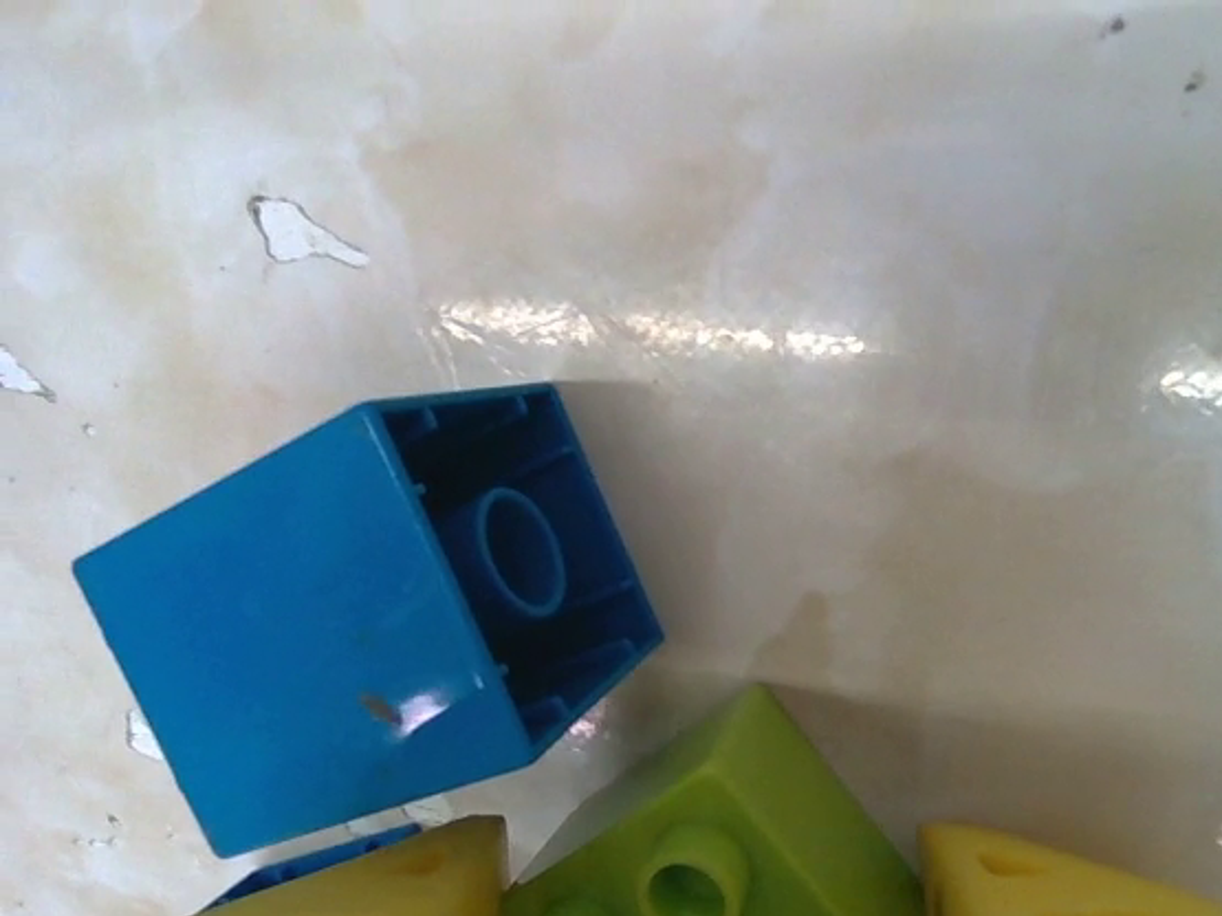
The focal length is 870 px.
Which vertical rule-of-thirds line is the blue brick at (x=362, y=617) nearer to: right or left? left
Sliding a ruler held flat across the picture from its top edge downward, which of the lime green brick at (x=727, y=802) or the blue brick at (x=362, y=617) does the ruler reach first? the blue brick
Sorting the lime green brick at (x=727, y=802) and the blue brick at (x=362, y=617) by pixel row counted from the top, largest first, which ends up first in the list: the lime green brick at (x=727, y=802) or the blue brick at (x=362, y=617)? the lime green brick
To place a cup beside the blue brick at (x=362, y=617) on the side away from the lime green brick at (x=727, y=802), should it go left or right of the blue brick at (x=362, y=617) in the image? left
